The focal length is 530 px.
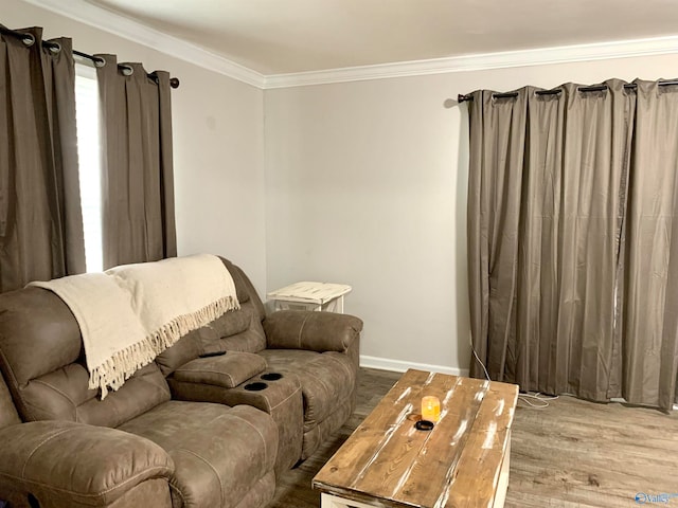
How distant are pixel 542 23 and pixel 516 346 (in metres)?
2.17

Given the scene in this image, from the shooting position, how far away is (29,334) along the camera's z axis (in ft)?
6.98

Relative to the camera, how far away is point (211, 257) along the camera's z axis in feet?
11.1

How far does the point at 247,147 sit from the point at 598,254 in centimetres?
280

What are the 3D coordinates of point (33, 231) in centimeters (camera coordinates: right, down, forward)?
(-145, -11, 250)

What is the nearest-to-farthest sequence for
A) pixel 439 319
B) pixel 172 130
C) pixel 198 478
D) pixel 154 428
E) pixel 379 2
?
pixel 198 478, pixel 154 428, pixel 379 2, pixel 172 130, pixel 439 319

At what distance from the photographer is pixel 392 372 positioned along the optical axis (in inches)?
171

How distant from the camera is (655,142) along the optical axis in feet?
11.1

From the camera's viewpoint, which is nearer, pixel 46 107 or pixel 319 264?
pixel 46 107

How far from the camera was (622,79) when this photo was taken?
3.48 m

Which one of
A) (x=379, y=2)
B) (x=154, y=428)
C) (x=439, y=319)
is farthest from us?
(x=439, y=319)

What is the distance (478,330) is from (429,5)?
2247 mm

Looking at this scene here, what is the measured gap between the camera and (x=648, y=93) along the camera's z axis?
3.35 meters

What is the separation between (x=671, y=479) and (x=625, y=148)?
2.02 meters

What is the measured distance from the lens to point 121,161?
2.98m

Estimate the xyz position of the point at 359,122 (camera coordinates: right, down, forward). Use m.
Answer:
(0.17, -1.07, 4.28)

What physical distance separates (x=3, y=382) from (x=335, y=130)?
3.04 meters

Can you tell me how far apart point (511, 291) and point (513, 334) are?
34cm

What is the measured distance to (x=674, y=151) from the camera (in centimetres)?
337

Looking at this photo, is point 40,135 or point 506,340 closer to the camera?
point 40,135

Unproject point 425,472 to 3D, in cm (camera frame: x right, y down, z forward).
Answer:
(31, 79, 191)

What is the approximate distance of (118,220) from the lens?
9.78ft

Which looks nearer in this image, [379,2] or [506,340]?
[379,2]
